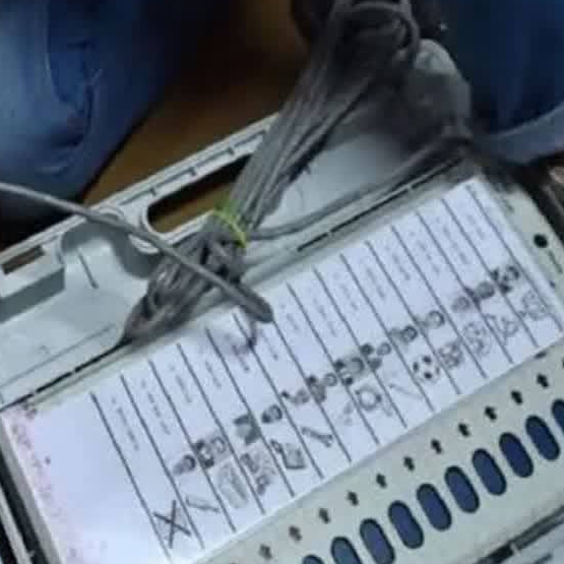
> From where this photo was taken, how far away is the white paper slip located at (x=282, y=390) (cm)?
169.8 cm
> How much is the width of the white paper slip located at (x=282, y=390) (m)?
0.125 m
